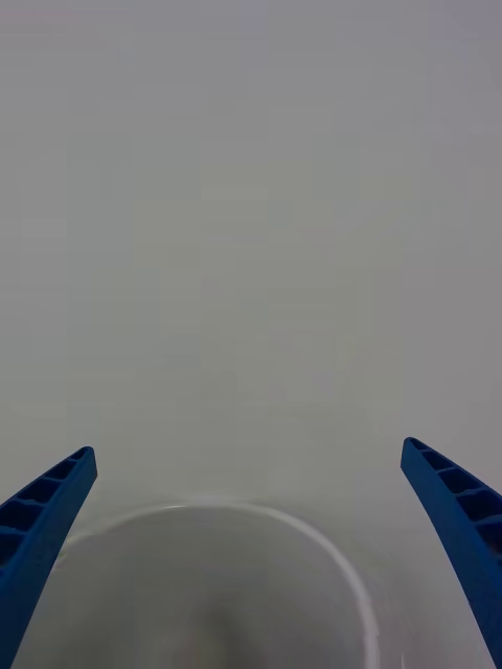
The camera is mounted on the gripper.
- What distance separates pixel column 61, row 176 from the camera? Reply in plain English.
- The range from the camera to pixel column 61, row 176 is 32.1 centimeters.
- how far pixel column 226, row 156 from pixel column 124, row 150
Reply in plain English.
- Straight-line distance, pixel column 226, row 156 to pixel column 124, row 150: 8.0 centimeters.
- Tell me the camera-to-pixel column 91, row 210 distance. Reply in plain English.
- The estimated depth of pixel column 91, row 210 from the camera is 32.2 centimeters.
